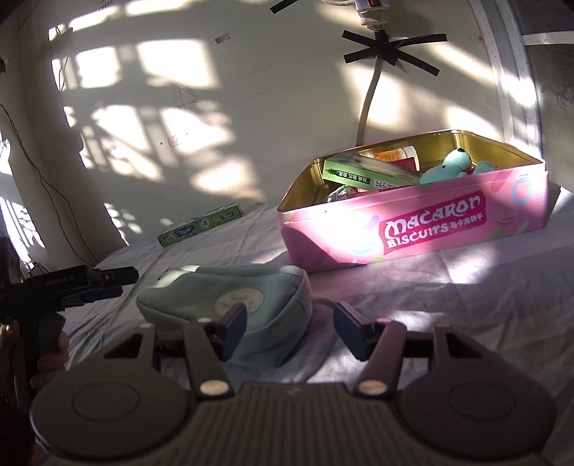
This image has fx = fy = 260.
For the point at column 214, row 150 versus the point at column 379, row 170, the deeper object is the point at column 214, row 150.
The point at column 452, row 198 has a depth from the camera of 21.0 cm.
By my estimate, the point at column 342, row 162 is 32.9 cm from the camera.
